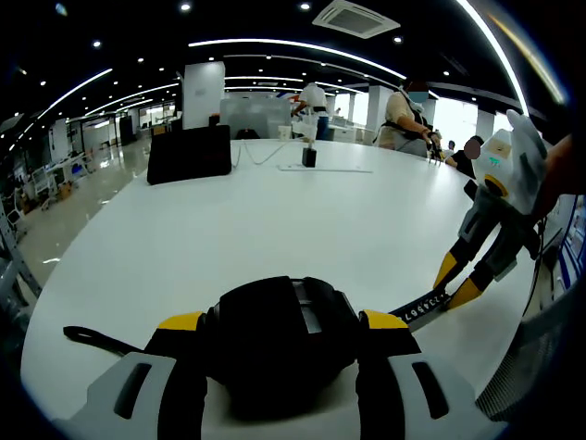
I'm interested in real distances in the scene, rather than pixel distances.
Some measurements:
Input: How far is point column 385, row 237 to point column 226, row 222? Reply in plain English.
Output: The estimated distance from point column 226, row 222 to point column 385, row 237 is 0.25 metres.
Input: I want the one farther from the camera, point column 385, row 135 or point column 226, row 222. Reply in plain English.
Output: Between point column 385, row 135 and point column 226, row 222, the more distant from the lens is point column 385, row 135.
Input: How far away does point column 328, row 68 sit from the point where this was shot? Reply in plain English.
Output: The depth of point column 328, row 68 is 4.23 metres.
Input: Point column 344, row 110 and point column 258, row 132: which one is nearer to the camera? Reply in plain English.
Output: Weighing point column 344, row 110 against point column 258, row 132 for camera distance, the nearer is point column 258, row 132.
